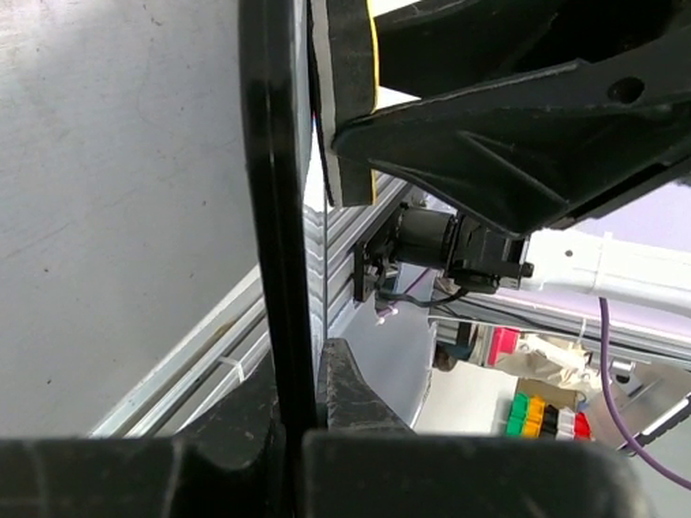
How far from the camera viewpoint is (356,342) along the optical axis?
566mm

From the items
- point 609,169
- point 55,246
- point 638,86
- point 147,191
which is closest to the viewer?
point 638,86

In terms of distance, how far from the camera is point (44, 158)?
0.605ft

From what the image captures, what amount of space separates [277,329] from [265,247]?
0.045 ft

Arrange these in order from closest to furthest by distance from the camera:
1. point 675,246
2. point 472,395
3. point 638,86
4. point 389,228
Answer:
point 638,86
point 389,228
point 675,246
point 472,395

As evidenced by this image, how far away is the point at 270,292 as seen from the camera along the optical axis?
0.07 metres

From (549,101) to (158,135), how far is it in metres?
0.16

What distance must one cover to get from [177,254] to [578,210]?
18.0cm

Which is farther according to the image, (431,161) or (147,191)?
(147,191)

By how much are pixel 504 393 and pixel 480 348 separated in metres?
1.40

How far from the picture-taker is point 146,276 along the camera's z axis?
0.24 metres

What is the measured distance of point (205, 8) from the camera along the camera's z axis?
9.70 inches

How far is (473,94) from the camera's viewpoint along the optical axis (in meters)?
0.15

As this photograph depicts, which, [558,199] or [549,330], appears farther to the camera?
[549,330]

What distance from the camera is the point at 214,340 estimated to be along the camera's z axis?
0.31m

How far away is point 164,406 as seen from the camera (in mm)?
273

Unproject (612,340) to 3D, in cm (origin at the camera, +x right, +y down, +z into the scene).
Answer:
(41.5, 12.6, 83.0)

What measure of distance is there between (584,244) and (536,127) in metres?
0.38

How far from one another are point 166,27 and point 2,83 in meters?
0.08

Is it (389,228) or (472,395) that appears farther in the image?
(472,395)

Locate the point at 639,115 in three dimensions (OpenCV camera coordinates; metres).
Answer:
(0.081, -0.040, 0.151)

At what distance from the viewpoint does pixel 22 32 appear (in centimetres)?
16.9

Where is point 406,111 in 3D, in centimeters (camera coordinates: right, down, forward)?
(1.7, -4.2, 15.5)
